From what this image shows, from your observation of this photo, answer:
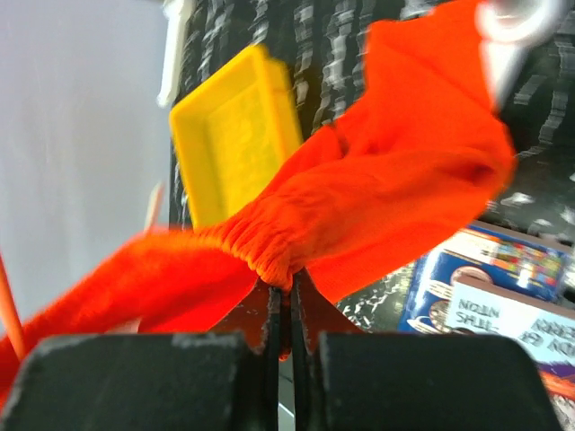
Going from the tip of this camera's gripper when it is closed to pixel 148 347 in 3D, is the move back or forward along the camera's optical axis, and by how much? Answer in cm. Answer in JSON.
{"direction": "back", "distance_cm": 11.1}

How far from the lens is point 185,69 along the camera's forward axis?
2.219ft

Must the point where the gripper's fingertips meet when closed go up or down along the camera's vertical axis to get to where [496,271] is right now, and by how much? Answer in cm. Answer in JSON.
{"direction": "down", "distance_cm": 3.2}

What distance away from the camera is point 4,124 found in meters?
0.59

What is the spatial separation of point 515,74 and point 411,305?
0.852 ft

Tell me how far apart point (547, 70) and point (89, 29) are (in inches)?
27.90

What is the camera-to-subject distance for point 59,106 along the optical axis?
63.6 centimetres

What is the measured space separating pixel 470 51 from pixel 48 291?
840 mm

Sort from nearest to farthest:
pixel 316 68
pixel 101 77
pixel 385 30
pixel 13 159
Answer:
pixel 385 30 → pixel 316 68 → pixel 13 159 → pixel 101 77

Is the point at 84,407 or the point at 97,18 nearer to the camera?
the point at 84,407

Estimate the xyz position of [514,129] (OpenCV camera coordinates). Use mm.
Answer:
(215, -86, 335)

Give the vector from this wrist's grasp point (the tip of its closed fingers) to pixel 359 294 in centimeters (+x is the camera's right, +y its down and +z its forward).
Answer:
(9.6, 8.3, 33.1)

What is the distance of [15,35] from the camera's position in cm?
56.3

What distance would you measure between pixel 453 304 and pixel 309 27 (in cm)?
39.2

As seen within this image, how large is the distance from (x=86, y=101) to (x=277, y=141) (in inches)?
17.50

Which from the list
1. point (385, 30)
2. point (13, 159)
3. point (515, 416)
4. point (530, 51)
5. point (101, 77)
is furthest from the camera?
point (101, 77)

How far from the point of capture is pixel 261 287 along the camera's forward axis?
0.11 metres

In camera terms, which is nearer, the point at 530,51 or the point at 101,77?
the point at 530,51

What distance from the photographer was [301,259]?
124 mm

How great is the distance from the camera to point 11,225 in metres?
0.64

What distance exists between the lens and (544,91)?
315 millimetres

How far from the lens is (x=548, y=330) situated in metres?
0.30

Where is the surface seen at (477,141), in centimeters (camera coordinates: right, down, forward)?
(17.3, -7.2, 32.4)

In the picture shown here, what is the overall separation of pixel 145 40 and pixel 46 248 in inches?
18.23

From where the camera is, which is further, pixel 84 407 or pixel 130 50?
pixel 130 50

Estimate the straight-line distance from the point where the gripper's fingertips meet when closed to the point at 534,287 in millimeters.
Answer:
287

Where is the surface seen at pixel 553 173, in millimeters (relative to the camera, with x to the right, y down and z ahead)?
(241, -42, 319)
